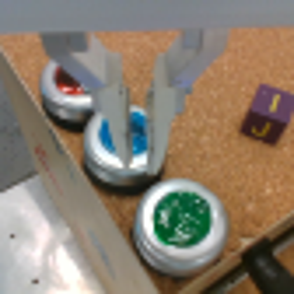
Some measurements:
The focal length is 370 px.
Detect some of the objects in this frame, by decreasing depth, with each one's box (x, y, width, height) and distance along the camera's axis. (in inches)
- purple letter cube: [242, 84, 52, 60], 12.5 in
- blue lid metal tin: [84, 105, 74, 84], 10.9 in
- green lid metal tin: [133, 178, 95, 98], 9.9 in

